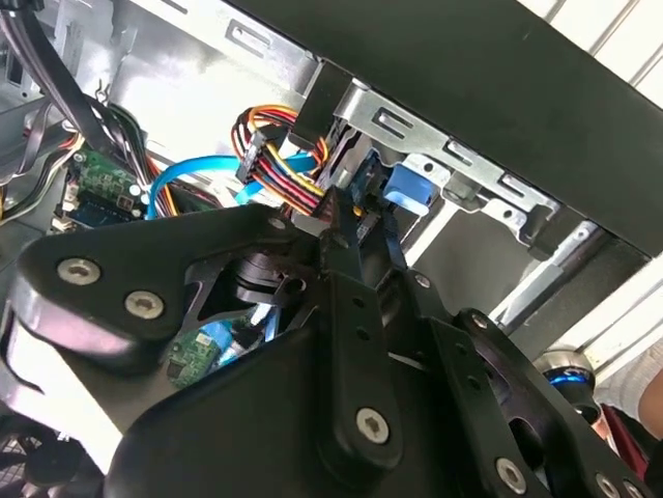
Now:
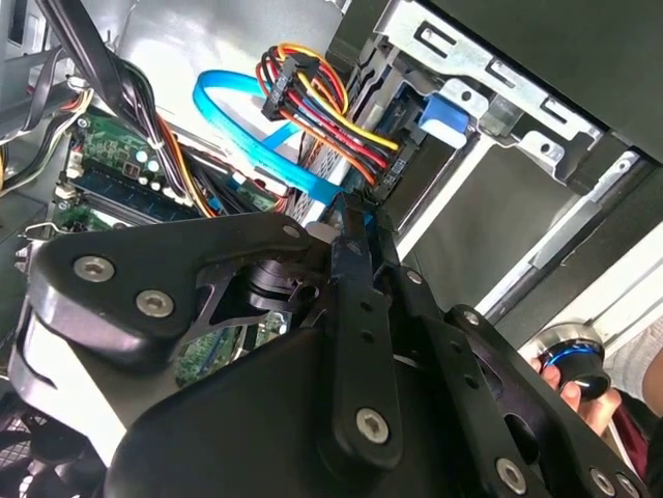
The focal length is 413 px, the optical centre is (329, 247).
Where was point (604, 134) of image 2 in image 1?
[561, 206]
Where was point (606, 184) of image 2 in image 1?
[566, 250]
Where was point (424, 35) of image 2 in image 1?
[381, 119]
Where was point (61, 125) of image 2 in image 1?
[58, 160]
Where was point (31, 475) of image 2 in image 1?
[25, 496]
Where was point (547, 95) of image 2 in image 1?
[503, 172]
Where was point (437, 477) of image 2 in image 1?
on the gripper
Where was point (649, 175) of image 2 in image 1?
[606, 243]
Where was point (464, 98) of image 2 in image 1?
[426, 169]
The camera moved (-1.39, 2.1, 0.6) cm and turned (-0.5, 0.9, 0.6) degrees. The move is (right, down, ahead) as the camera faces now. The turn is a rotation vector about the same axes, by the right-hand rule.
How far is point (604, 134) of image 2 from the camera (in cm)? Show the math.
In image 1: (561, 206)
Lens distortion: small
With the camera's turn undone = (561, 206) rotated by (0.5, -0.9, -0.6) degrees = (552, 200)
Disparity in y = 200 - 134 = 66 px
Pixels from centre = 200 - 247 = -47 px
Depth = (focal length * move down - pixels from centre * move ahead) / disparity = (413 * 2.1 - (-47) * 0.6) / 66 = (867.3 - (-28.2)) / 66 = 895.5 / 66 = 13.6 cm
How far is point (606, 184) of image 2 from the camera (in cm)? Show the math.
In image 1: (566, 250)
Lens distortion: small
With the camera's turn undone = (566, 250) rotated by (0.5, -0.9, -0.6) degrees = (557, 244)
Disparity in y = 244 - 184 = 60 px
Pixels from centre = 244 - 247 = -3 px
Depth = (focal length * move down - pixels from centre * move ahead) / disparity = (413 * 2.1 - (-3) * 0.6) / 60 = (867.3 - (-1.8)) / 60 = 869.1 / 60 = 14.5 cm
